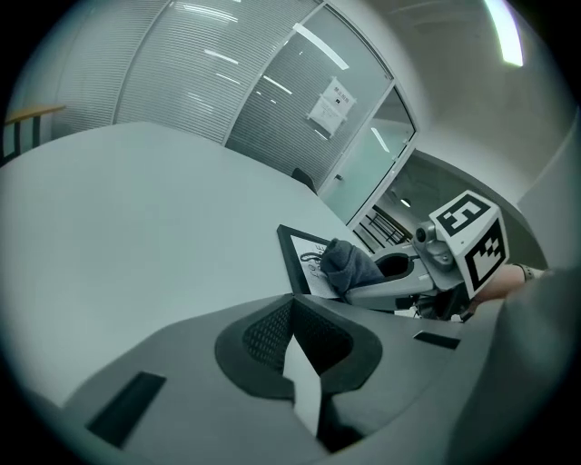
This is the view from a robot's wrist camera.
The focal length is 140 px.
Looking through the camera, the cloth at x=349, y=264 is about 14 centimeters away.
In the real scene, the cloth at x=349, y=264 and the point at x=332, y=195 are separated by 276 centimeters, point to point.
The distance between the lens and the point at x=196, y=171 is 25 centimeters.
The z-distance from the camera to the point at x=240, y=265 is 14 centimeters.
